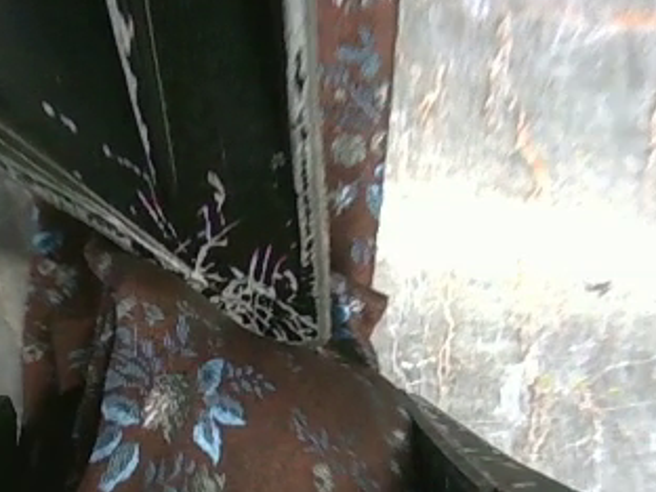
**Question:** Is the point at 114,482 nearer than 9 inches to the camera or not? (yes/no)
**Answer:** yes

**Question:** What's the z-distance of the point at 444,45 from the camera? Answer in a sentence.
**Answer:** From the lens, the point at 444,45 is about 6.9 inches away.

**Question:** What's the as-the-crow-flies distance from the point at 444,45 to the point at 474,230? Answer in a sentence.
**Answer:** As the crow flies, the point at 444,45 to the point at 474,230 is 1.5 inches.

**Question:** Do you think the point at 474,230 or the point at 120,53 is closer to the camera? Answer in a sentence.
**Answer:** When the point at 474,230 and the point at 120,53 are compared by distance to the camera, the closer is the point at 120,53.

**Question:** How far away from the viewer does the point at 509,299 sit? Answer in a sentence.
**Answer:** The point at 509,299 lies at roughly 6.7 inches from the camera.

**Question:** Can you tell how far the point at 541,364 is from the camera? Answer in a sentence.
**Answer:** From the lens, the point at 541,364 is about 6.7 inches away.

